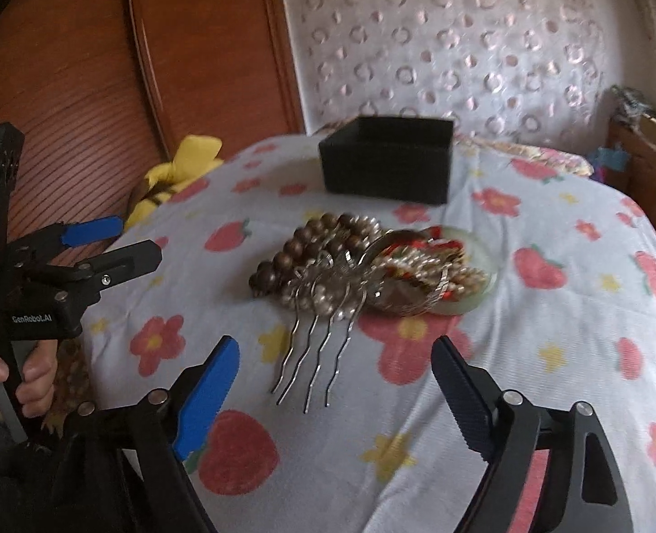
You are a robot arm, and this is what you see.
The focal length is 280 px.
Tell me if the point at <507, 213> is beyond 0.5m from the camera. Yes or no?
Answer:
no
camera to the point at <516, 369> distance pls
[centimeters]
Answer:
about 12.1cm
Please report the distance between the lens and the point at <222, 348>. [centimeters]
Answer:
about 9.9cm
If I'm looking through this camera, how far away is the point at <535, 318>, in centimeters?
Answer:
about 14.0cm
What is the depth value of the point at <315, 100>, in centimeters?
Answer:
about 204.0cm
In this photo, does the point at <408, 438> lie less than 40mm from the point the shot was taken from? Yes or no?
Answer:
no
